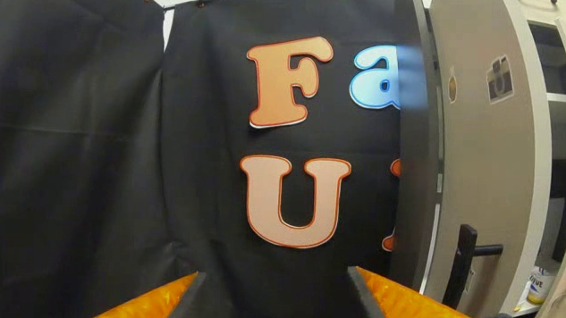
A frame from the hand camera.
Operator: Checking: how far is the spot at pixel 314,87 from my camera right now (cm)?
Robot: about 76.2 centimetres
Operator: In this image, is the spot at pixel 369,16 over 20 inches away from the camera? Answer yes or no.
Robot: yes
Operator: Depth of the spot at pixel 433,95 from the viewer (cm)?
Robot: about 37.7 centimetres
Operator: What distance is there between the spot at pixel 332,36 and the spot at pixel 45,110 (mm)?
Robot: about 798 millimetres
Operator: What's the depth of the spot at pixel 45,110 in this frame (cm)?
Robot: about 46.0 centimetres
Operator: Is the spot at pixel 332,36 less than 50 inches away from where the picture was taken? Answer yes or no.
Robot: yes
